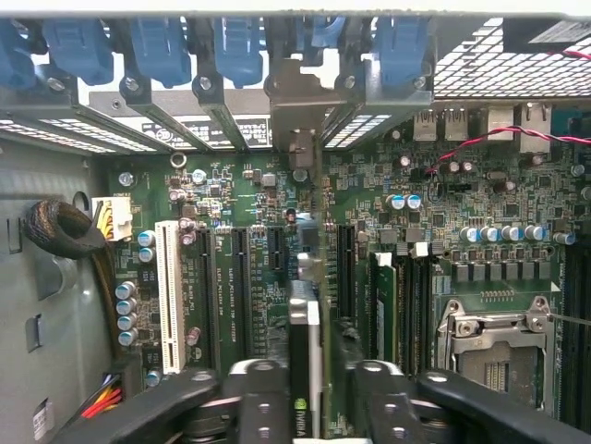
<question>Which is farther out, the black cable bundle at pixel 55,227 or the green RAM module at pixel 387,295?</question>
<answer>the green RAM module</answer>
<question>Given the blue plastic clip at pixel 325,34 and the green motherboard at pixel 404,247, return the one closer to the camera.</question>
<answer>the blue plastic clip</answer>
